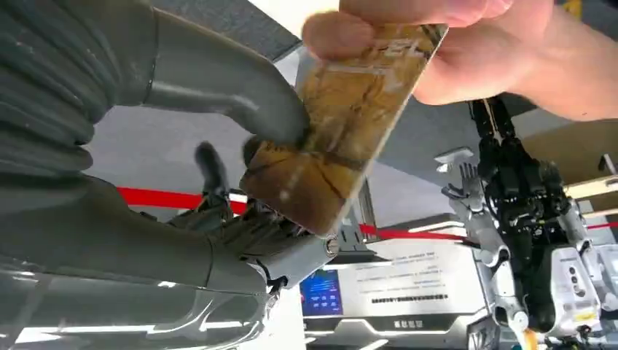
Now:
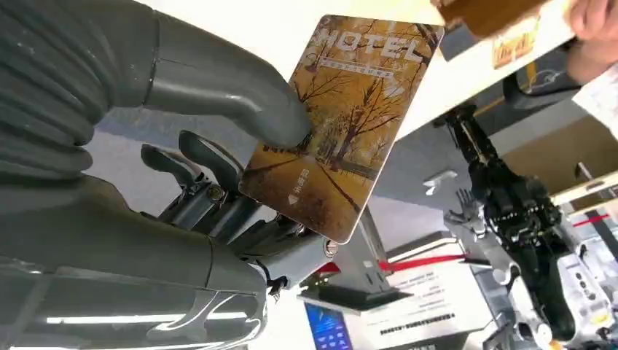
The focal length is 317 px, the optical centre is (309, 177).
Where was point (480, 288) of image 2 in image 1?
[479, 275]
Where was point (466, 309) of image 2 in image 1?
[459, 293]
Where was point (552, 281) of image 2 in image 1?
[541, 271]
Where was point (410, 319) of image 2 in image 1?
[403, 293]
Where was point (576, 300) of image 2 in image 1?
[562, 293]
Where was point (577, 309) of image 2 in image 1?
[561, 303]
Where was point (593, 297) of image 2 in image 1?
[582, 294]
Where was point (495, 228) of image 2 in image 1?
[495, 209]
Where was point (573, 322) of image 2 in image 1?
[553, 315]
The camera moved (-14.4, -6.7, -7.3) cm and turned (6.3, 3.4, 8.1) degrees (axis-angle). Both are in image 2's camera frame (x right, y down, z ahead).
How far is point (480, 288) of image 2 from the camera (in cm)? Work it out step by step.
Same point in image 1: (479, 275)
Lens distortion: small
With the camera's turn undone = (479, 275) rotated by (-6.3, -3.4, -8.1) degrees = (476, 287)
Disparity in x = 476 - 480 = -4 px, too small to triangulate
Depth ≈ 635.8 cm
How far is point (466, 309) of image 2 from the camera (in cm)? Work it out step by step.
Same point in image 1: (459, 293)
Lens distortion: small
With the camera's turn undone = (459, 293) rotated by (-6.3, -3.4, -8.1) degrees = (460, 308)
Disparity in x = 460 - 466 = -6 px, too small to triangulate
Depth ≈ 632.8 cm
